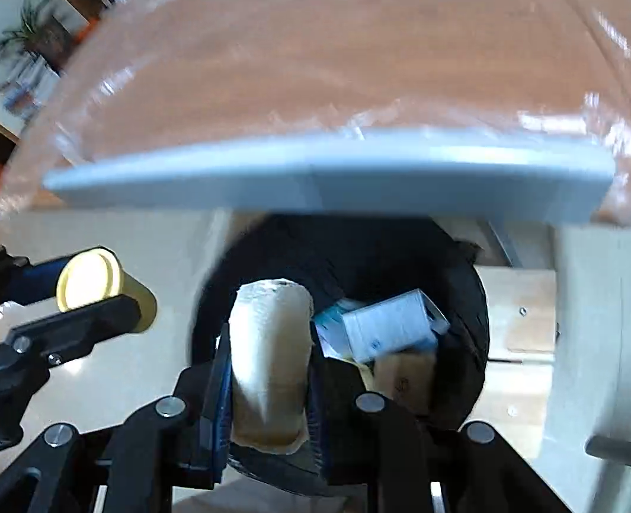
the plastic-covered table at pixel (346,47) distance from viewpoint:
7 inches
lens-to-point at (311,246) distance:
14 inches
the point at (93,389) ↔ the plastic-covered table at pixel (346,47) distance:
56 inches
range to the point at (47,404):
47 inches
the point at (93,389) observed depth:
45 inches
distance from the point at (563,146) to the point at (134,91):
11 inches
